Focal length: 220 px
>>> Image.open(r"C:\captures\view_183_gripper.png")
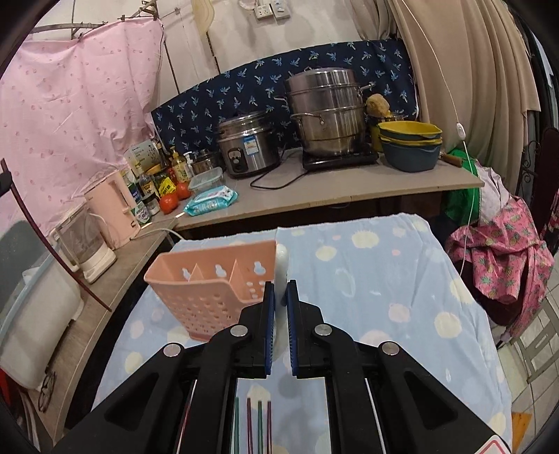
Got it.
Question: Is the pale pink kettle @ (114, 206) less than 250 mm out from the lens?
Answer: no

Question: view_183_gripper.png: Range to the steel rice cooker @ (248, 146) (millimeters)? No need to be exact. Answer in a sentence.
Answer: Its depth is about 811 mm.

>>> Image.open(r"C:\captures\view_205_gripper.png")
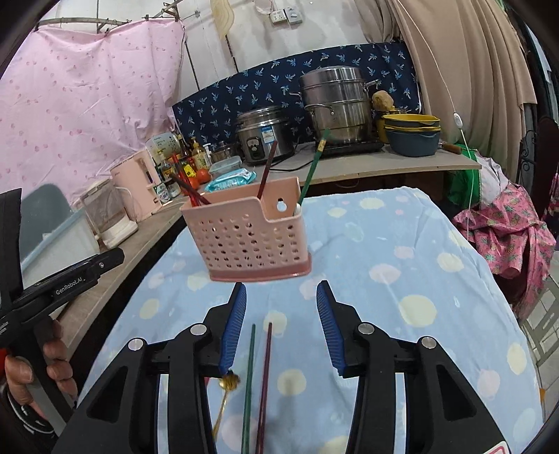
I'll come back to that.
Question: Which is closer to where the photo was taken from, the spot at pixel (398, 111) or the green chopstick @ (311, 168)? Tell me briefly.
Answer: The green chopstick @ (311, 168), I think.

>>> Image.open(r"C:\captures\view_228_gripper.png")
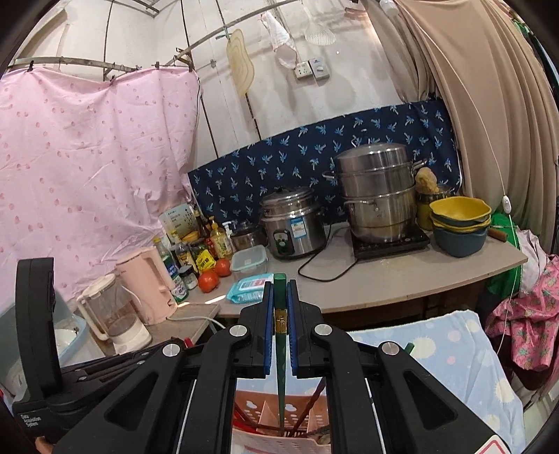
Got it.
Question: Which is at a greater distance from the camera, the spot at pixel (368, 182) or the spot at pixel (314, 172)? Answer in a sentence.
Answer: It would be the spot at pixel (314, 172).

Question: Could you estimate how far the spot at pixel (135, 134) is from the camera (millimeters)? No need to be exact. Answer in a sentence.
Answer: That's 798 mm.

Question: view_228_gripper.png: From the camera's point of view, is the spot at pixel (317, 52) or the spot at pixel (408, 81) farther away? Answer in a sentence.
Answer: The spot at pixel (317, 52) is further away.

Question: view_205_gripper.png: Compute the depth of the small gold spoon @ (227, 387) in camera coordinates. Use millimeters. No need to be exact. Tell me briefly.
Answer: Approximately 206 mm.

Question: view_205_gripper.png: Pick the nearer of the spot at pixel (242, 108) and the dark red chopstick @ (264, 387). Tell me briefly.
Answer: The dark red chopstick @ (264, 387), I think.

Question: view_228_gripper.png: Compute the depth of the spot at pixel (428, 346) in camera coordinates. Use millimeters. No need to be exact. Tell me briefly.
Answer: About 334 mm.

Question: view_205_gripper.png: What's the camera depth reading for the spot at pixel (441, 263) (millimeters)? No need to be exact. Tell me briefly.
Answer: Maybe 278 mm.

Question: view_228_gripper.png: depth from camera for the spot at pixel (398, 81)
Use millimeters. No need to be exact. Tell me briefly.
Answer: Estimated at 790 mm.

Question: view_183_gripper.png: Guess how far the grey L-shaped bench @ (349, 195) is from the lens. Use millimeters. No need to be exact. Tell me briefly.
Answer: 568 mm.

